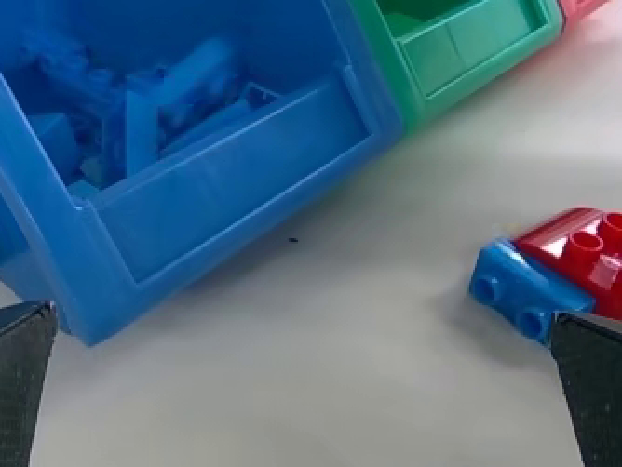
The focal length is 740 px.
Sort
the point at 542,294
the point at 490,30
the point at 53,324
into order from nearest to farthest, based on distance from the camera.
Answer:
1. the point at 53,324
2. the point at 542,294
3. the point at 490,30

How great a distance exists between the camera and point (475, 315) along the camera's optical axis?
8.21 inches

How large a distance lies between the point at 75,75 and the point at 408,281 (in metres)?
0.151

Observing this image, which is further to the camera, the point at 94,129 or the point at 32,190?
the point at 94,129

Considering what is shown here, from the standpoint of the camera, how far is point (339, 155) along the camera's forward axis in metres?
0.218

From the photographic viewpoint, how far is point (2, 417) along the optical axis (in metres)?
0.077

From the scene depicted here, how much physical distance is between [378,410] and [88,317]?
0.237 feet

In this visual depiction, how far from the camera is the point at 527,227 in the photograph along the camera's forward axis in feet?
0.796

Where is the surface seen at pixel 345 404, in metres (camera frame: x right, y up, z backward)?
(0.008, -0.042, -0.177)

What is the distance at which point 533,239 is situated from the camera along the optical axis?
0.216 meters

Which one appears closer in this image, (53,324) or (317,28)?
(53,324)

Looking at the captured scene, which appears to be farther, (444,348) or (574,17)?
(574,17)

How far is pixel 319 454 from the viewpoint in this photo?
164 millimetres

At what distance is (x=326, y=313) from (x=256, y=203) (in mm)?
37

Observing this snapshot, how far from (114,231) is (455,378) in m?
0.092

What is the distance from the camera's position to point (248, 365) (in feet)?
0.606

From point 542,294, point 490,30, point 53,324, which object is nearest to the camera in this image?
point 53,324

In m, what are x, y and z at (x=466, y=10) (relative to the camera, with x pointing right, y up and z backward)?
(0.055, 0.080, -0.273)

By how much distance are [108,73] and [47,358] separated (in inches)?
8.24

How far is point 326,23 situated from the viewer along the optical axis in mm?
224

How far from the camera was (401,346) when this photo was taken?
0.642 ft

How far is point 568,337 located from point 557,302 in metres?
0.106

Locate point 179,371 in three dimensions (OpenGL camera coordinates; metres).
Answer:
(-0.033, -0.035, -0.181)
